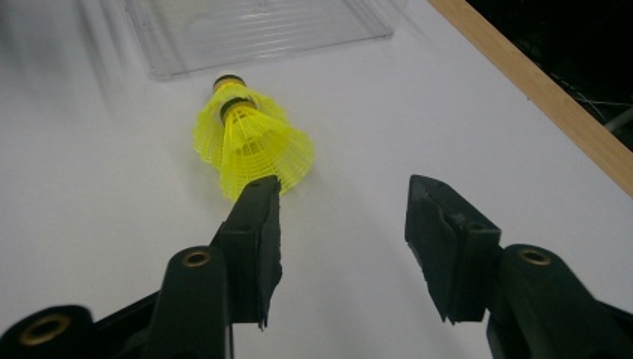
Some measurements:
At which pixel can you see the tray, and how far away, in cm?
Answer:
[254, 29], 32 cm
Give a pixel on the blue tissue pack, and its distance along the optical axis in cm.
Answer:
blue tissue pack not found
